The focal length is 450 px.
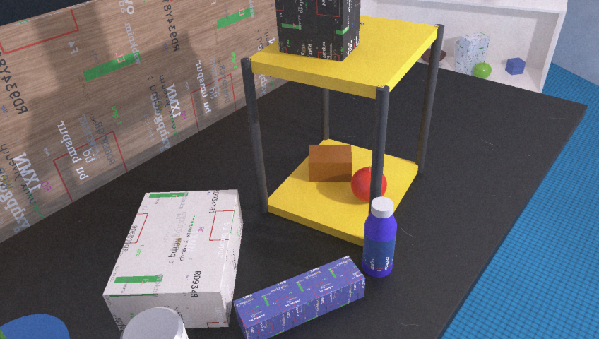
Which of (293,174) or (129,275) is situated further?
(293,174)

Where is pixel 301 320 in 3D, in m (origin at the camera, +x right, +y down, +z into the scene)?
(0.002, 0.204, 0.611)

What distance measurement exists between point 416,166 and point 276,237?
30.7 cm

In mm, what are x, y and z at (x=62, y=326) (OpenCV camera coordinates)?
(-271, 180, 517)

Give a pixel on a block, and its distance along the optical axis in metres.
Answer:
(330, 163), 0.808 metres

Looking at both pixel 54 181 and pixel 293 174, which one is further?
pixel 54 181

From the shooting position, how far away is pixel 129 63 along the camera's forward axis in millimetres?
980

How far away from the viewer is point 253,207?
812 mm

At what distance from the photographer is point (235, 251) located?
0.694 metres

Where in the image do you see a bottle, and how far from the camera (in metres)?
(379, 238), 0.626 metres

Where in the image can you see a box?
(179, 258)

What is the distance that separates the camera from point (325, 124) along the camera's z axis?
0.925 meters

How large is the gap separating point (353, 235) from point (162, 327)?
341mm

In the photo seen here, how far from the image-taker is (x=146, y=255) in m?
0.626

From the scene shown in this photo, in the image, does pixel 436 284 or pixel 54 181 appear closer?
pixel 436 284

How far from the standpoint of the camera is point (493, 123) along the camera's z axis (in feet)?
3.289

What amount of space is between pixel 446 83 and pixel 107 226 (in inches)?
34.21

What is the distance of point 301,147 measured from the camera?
37.76 inches

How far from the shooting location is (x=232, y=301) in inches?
25.56

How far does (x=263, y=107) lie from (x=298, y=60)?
1.605ft
